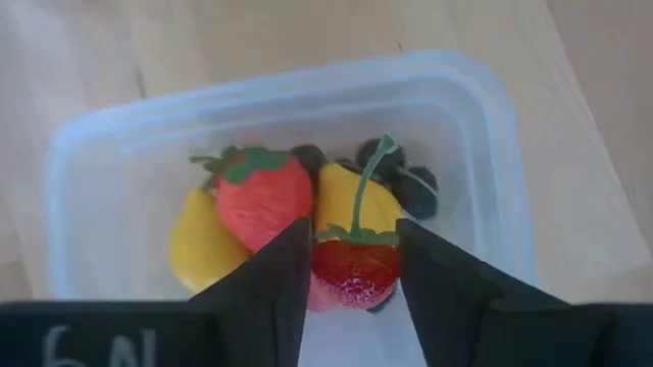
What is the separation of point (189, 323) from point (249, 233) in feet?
0.34

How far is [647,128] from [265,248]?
19.2cm

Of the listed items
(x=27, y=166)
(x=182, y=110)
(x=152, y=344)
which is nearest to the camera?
(x=152, y=344)

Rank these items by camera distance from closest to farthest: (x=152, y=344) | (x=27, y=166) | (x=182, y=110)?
(x=152, y=344)
(x=182, y=110)
(x=27, y=166)

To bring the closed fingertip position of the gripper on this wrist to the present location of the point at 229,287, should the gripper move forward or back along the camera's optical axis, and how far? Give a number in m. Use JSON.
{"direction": "back", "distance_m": 0.047}

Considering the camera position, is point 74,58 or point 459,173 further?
point 74,58

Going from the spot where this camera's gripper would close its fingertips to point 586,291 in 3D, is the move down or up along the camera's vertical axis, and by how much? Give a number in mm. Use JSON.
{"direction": "down", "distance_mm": 35}

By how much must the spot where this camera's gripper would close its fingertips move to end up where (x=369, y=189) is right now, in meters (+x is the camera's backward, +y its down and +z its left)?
(-0.037, -0.017, -0.009)

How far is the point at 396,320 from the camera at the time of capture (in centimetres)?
18.4

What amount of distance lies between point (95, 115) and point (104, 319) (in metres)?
0.24

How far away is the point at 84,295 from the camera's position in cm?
23.2

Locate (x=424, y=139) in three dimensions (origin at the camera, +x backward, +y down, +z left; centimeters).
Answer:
(-18.0, -2.5, -5.4)

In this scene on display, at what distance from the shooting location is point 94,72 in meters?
0.23

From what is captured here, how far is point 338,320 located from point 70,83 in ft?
0.80

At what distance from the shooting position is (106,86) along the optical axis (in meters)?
0.22

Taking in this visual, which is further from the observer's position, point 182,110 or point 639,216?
point 182,110

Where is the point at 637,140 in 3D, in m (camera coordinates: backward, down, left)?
(-0.160, -0.022, -0.152)

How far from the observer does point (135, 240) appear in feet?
0.73

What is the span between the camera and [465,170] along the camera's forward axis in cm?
17.6

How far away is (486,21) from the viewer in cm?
17.3

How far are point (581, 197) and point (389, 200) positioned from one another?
4.04 inches

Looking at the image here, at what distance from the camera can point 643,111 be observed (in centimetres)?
15.9

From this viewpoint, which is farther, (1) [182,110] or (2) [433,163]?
(1) [182,110]

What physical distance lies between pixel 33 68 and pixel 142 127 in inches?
4.09

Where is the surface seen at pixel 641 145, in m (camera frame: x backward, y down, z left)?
(-0.159, -0.019, -0.154)

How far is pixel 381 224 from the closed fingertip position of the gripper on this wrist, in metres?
0.03

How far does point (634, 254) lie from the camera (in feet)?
0.53
